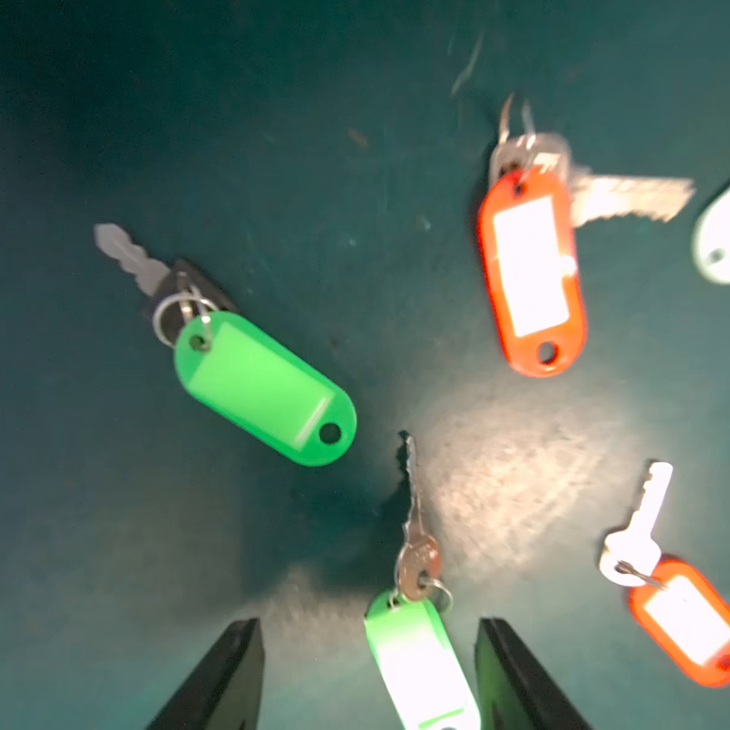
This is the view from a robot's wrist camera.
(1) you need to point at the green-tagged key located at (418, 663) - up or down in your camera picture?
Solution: Looks like down.
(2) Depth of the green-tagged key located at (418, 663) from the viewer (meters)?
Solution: The green-tagged key located at (418, 663) sits about 0.115 meters away.
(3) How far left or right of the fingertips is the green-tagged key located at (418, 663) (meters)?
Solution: 0.013 meters right or so.
